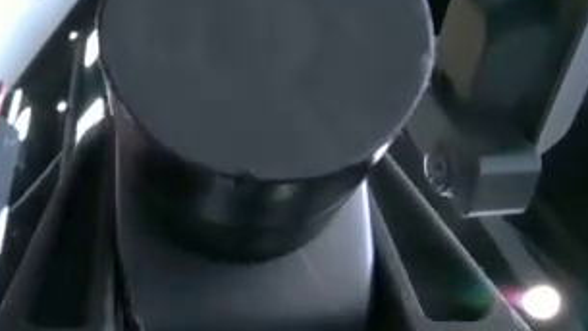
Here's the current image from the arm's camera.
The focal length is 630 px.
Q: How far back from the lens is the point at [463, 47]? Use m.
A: The camera is separated from the point at [463, 47] by 0.254 m.
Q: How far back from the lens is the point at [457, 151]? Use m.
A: The camera is separated from the point at [457, 151] by 0.245 m.
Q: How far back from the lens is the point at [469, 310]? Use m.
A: The camera is separated from the point at [469, 310] by 0.090 m.
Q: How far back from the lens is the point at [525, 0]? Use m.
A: The camera is separated from the point at [525, 0] by 0.243 m.
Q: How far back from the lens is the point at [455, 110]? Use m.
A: The camera is separated from the point at [455, 110] by 0.255 m.
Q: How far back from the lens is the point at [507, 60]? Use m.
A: The camera is separated from the point at [507, 60] by 0.245 m.
